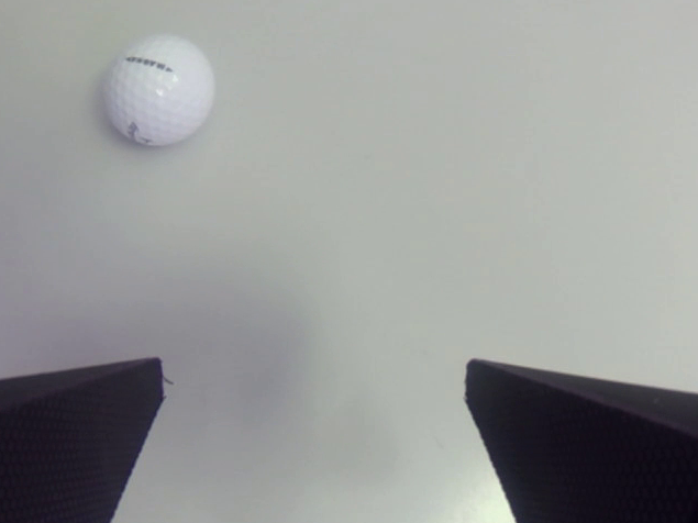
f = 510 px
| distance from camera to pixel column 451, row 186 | 204 millimetres |
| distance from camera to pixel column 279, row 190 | 192 millimetres |
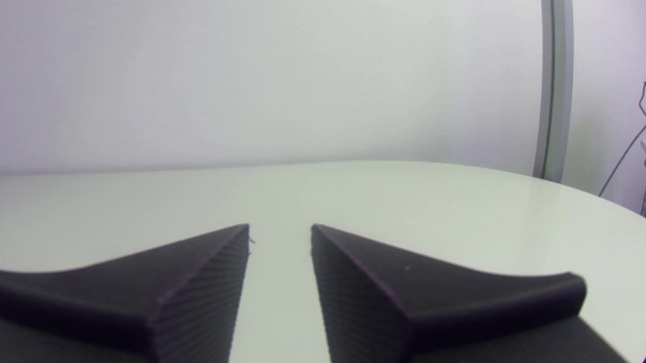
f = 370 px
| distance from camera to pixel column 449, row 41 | 751 millimetres |
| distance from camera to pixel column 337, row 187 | 653 millimetres |
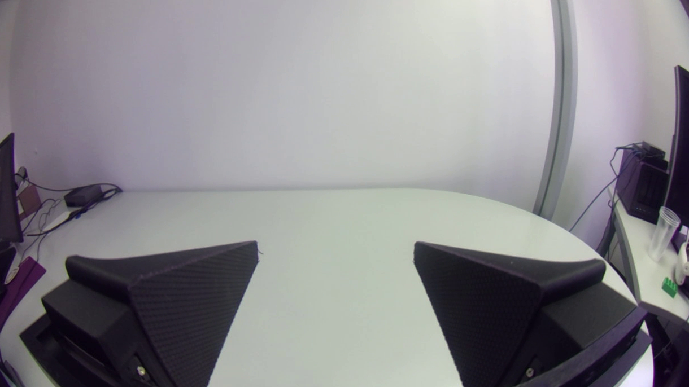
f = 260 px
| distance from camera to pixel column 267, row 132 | 713 millimetres |
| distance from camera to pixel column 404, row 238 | 535 millimetres |
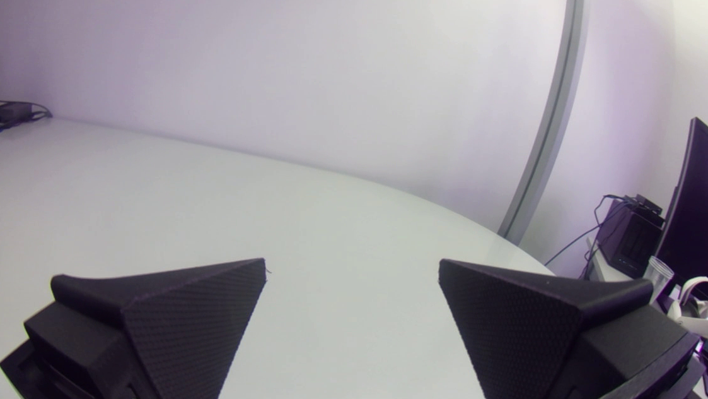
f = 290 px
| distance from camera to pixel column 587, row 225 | 1010 millimetres |
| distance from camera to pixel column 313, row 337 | 260 millimetres |
